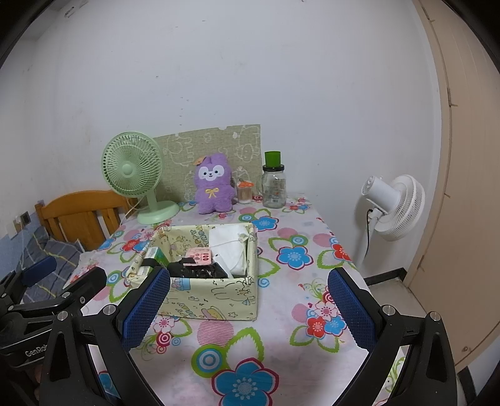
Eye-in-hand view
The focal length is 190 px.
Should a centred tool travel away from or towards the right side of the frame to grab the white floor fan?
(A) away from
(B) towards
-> B
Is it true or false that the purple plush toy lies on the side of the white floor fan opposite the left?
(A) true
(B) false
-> B
